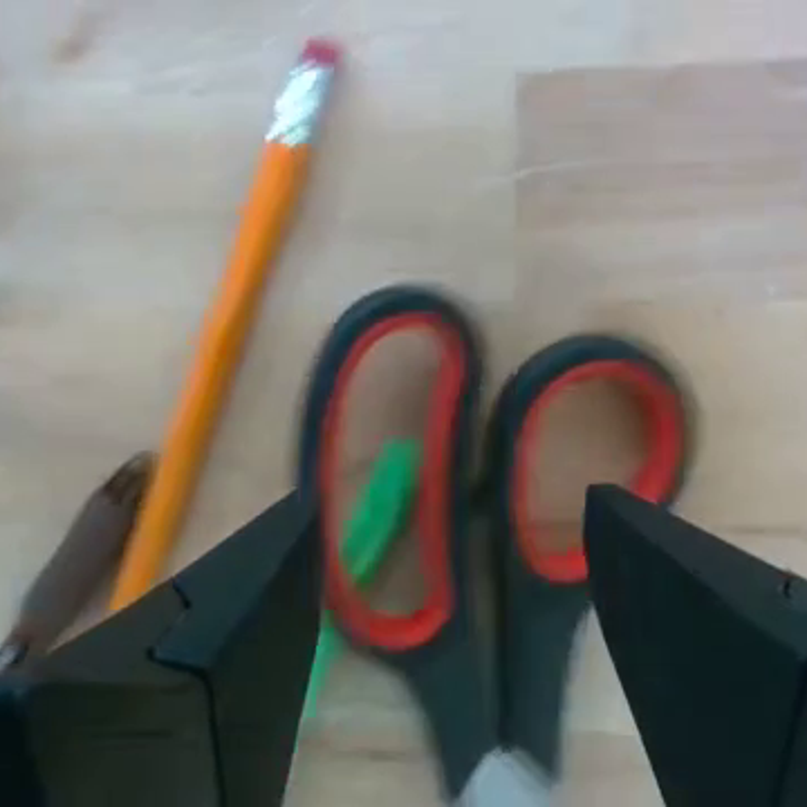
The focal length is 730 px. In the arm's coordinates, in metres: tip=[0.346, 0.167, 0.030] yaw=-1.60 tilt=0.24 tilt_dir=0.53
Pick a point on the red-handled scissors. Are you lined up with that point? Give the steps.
Red-handled scissors: pixel (512, 498)
Where the gripper would land: (479, 465)
Offset right in the image ≈ 0.007 m
Offset up in the image ≈ -0.007 m
Image right, in the arm's axes = (cos(yaw), sin(yaw)) = (cos(-1.60), sin(-1.60)) = (-0.029, -1.000)
Image up, in the arm's axes = (-sin(yaw), cos(yaw)) = (1.000, -0.029)
Move = offset right × image right + offset up × image up = 0.007 × (-0.029, -1.000) + (-0.007) × (1.000, -0.029) = (-0.007, -0.007) m
Goal = tip + move = (0.346, 0.167) + (-0.007, -0.007) = (0.339, 0.160) m
Distance to move = √((-0.007)² + (-0.007)²) = 0.010 m
Lined up (within 0.02 m)? 0.010 < 0.02, so yes
